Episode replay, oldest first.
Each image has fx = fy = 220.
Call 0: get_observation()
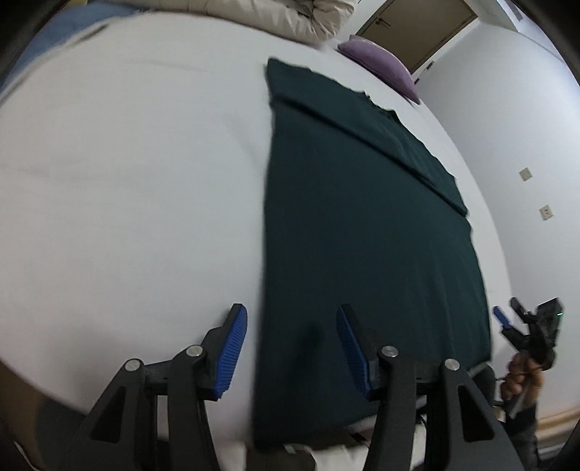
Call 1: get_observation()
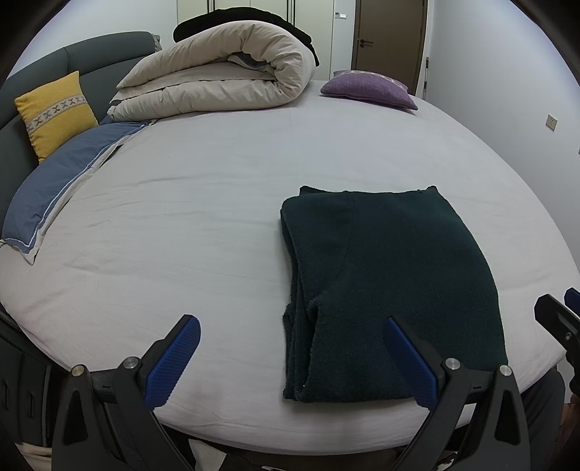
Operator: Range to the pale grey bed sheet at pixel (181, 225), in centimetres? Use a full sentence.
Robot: The estimated depth of the pale grey bed sheet at pixel (181, 225) from the camera is 28.6 centimeters.
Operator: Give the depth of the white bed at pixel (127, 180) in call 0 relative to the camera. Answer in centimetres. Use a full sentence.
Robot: From the lens, the white bed at pixel (127, 180) in call 0 is about 13.1 centimeters away.
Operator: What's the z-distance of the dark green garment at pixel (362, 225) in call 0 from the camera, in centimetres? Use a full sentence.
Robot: The distance from the camera to the dark green garment at pixel (362, 225) in call 0 is 19.8 centimeters.
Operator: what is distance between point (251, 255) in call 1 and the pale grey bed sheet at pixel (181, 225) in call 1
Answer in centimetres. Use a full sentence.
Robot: The vector from point (251, 255) in call 1 to the pale grey bed sheet at pixel (181, 225) in call 1 has a length of 11.9 centimeters.
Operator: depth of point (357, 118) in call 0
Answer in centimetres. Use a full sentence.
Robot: The estimated depth of point (357, 118) in call 0 from the camera is 26.0 centimeters.
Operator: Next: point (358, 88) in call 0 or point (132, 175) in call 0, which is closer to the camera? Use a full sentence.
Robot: Out of point (358, 88) in call 0 and point (132, 175) in call 0, closest to the camera is point (132, 175) in call 0.
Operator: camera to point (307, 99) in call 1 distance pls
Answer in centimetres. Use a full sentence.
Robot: The camera depth at point (307, 99) in call 1 is 68.8 centimeters.
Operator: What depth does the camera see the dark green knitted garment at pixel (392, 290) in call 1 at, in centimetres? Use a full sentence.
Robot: The camera is separated from the dark green knitted garment at pixel (392, 290) in call 1 by 17.9 centimeters.
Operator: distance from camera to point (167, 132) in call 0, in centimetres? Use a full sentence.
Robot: The distance between the lens and point (167, 132) in call 0 is 16.0 centimeters.
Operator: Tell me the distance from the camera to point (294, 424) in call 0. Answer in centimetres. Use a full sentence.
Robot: Point (294, 424) in call 0 sits 11.4 centimeters from the camera.
